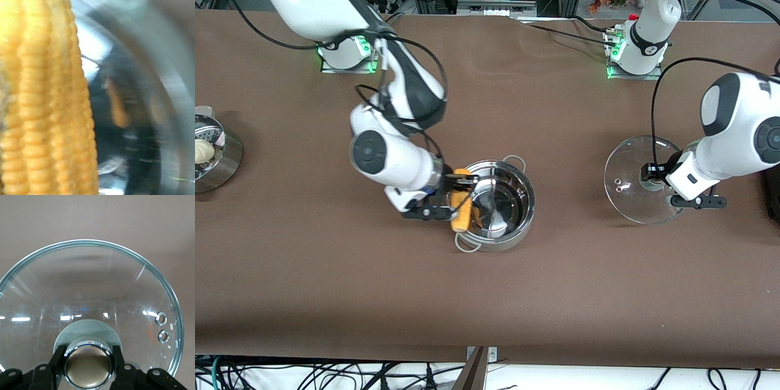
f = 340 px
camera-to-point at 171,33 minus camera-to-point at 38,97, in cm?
18.5 cm.

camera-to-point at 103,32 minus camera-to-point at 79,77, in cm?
11.5 cm.

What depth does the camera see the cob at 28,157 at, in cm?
11.2 cm.

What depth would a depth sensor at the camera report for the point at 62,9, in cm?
11.6 cm.

